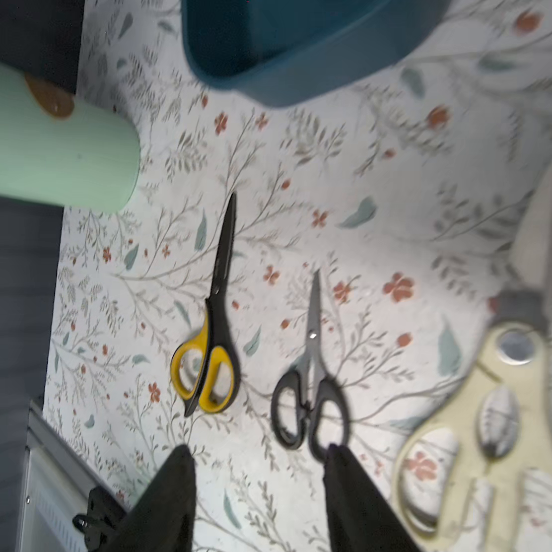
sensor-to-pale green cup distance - 283 millimeters.
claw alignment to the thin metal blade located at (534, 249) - Right 132 millimeters, up 24 millimeters.
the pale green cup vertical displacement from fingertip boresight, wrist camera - Up 52 millimeters.
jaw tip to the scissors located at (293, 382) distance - 142 millimeters.
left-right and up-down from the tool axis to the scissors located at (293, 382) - Right 19 millimeters, down 81 millimeters.
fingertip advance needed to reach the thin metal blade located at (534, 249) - 89 millimeters.
